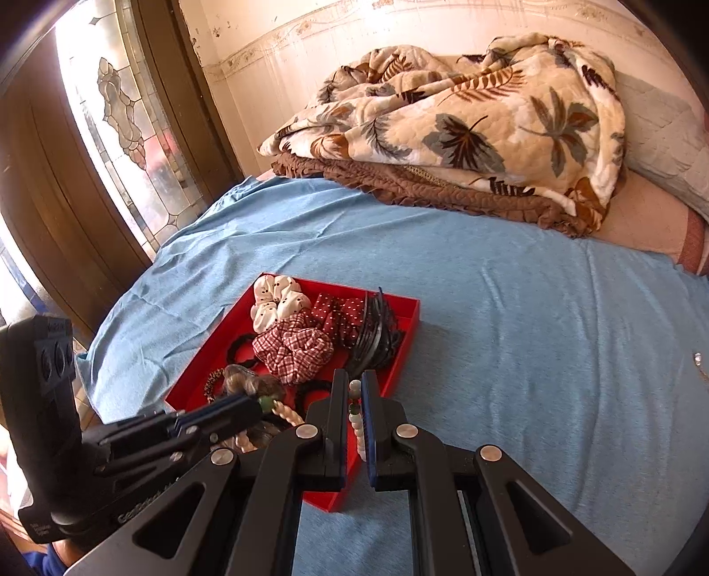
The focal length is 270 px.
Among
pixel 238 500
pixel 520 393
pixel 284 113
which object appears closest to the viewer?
pixel 238 500

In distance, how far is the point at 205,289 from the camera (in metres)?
0.456

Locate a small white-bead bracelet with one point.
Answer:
[357,417]

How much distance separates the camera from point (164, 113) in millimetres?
697

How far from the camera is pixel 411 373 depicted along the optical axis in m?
0.280

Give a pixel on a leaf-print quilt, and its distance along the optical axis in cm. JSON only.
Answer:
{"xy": [465, 120], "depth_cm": 34.6}

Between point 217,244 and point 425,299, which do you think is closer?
point 425,299

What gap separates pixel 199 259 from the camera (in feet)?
1.699

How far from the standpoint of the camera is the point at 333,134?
52.8 cm

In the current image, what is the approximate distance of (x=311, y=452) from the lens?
0.237ft

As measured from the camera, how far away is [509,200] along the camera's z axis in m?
0.404

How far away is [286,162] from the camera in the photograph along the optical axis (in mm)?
710

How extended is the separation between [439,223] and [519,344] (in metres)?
0.270

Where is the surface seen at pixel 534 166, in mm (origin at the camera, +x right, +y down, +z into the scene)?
(311, -235, 335)

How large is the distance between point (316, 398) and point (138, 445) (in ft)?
0.615

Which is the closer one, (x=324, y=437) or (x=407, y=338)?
(x=324, y=437)

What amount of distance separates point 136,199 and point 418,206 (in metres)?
1.028

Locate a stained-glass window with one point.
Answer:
[124,124]

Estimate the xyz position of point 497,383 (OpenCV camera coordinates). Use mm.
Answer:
(155, 81, 247)

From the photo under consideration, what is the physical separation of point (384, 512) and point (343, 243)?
39.9cm
